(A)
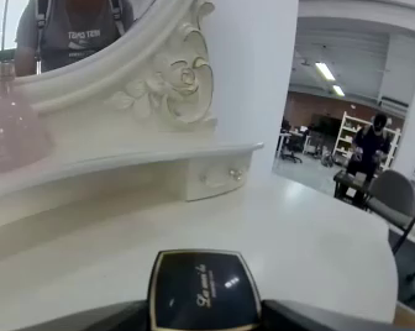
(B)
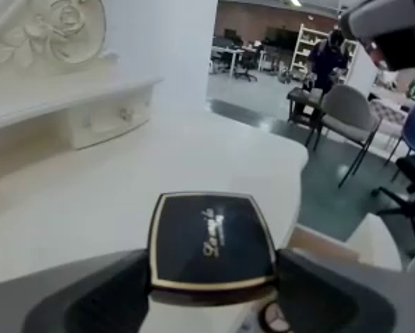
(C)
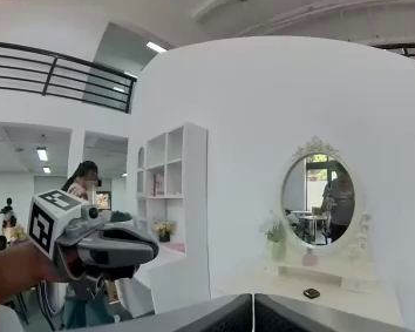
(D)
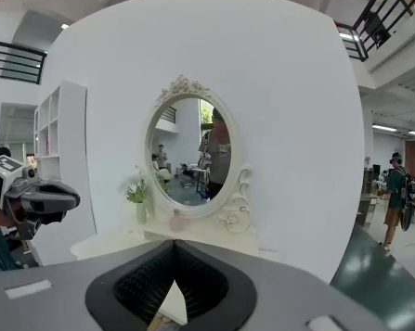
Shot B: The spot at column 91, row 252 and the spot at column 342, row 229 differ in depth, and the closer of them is the spot at column 91, row 252.
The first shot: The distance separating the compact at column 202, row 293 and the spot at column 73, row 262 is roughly 16.0 cm.
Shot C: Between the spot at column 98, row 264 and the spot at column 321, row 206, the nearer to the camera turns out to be the spot at column 98, row 264.
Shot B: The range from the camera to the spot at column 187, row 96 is 81.2 cm.
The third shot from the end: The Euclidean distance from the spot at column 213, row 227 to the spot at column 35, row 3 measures 39.4 cm.
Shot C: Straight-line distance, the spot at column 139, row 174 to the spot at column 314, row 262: 204.2 cm.
